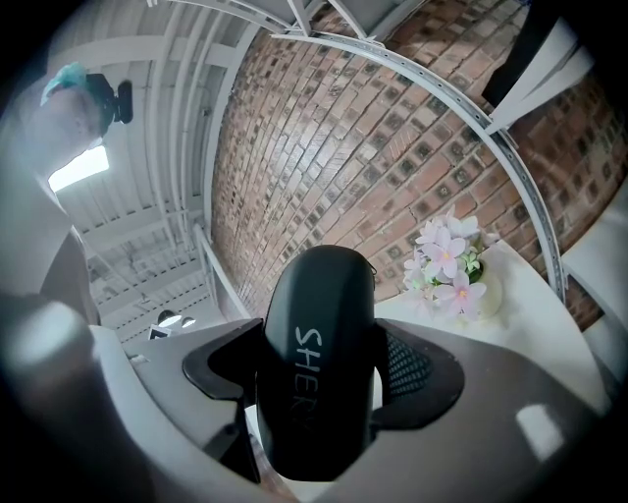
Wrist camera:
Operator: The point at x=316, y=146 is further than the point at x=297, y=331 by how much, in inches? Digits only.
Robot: 16.4
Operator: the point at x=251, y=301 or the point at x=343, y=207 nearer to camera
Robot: point at x=343, y=207
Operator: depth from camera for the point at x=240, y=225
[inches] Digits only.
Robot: 44.2
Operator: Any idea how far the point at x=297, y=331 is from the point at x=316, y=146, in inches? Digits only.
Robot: 23.6
